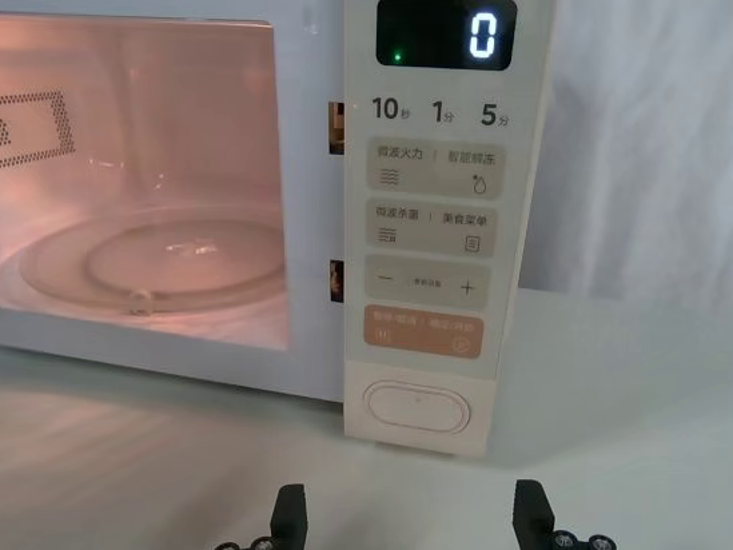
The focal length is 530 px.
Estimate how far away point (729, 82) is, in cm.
48.3
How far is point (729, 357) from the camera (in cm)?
42.5
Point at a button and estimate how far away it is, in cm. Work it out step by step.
Location: (395, 403)
Edge pixels: (365, 399), (469, 415)
Apparent size = sqrt((469 - 365)^2 + (415 - 399)^2) = 105 px
True size: about 5.6 cm
Depth = focal length * true size / apparent size = 530 * 5.6 / 105 = 28.3 cm
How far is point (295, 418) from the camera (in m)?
0.332
